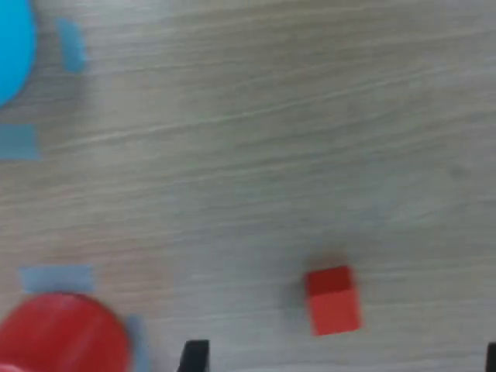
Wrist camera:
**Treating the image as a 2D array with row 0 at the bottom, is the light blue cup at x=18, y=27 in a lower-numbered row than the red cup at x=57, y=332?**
No.

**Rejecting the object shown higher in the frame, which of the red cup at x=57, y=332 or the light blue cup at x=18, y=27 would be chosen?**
The red cup.

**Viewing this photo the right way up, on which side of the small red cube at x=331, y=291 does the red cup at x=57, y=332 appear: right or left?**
Left.

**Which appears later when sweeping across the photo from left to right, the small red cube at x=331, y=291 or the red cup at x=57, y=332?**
The small red cube.

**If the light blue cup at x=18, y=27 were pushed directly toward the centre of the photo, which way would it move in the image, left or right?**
Right.

